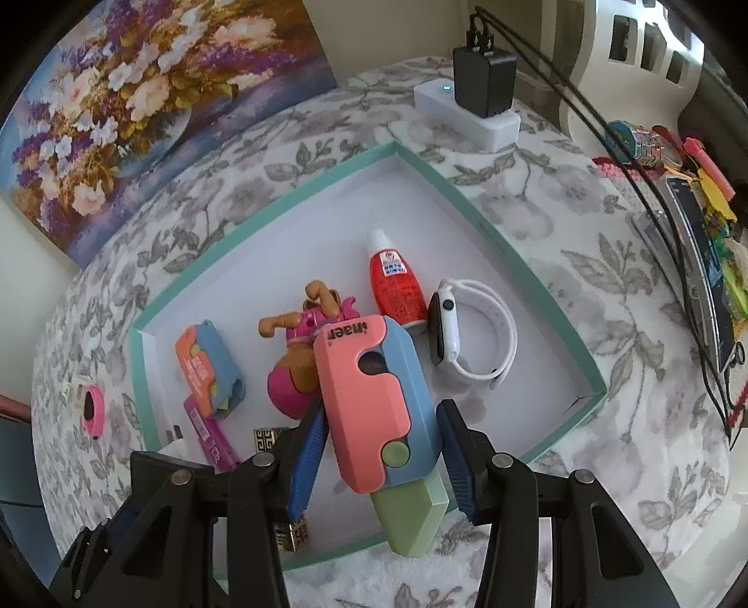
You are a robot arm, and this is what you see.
Prompt: Tell me the move, in the camera's own directions (left/right, up/down, forward/back), that brings the red tube @ x=395, y=285 to where the tray @ x=447, y=214 is. Answer in centimeters. Count right and down and forward as positive. Format: JSON
Response: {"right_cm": 4.1, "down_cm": -5.9, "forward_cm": 3.1}

Prompt: With the gripper camera view in mind, would the red tube be wider than 6 cm? Format: JSON
Response: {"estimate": false}

Prompt: In the image, is the white smartwatch up or down from the tray @ x=447, y=214? Format: JSON
Response: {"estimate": "down"}

